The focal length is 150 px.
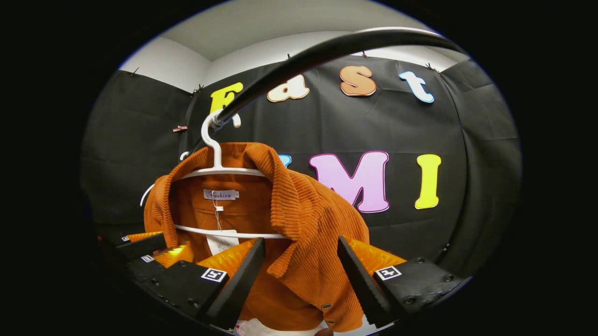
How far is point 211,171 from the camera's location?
16.1 centimetres

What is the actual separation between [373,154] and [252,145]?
55.4 centimetres

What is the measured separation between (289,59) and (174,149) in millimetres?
1157

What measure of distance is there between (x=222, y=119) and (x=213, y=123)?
21 millimetres

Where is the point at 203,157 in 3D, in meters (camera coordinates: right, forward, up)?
(-0.126, 0.164, 0.020)

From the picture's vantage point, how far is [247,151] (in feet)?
0.55

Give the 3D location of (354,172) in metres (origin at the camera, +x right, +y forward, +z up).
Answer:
(0.224, 0.602, -0.005)

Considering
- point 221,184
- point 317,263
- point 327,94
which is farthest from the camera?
point 327,94

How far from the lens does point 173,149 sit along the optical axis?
78.4 centimetres

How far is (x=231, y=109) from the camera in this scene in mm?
132

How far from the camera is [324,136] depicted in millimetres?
646

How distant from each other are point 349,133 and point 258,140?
436 mm

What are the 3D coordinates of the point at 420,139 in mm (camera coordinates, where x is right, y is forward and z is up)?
(576, 537, 178)

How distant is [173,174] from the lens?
13.4 centimetres

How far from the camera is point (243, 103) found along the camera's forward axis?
4.81 inches

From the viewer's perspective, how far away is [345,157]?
0.62m

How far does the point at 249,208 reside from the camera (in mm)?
181

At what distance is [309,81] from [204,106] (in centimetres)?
73.4

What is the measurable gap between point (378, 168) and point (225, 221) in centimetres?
59.6

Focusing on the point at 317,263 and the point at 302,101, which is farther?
the point at 302,101

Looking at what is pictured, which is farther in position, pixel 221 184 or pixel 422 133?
pixel 422 133

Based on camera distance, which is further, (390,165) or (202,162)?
(390,165)

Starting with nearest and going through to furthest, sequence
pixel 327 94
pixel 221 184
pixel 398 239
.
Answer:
pixel 221 184 → pixel 398 239 → pixel 327 94
